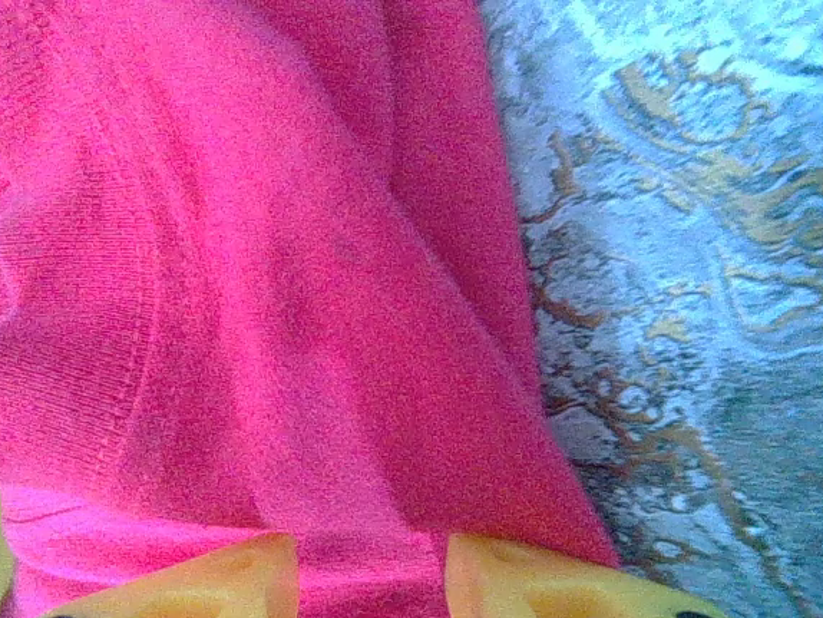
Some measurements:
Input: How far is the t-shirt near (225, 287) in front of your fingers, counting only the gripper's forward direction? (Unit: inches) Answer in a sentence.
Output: Looking down the gripper's axis, the fingertips are behind the t-shirt near (225, 287) by 0.8 in.
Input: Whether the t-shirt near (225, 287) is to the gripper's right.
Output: Nope.
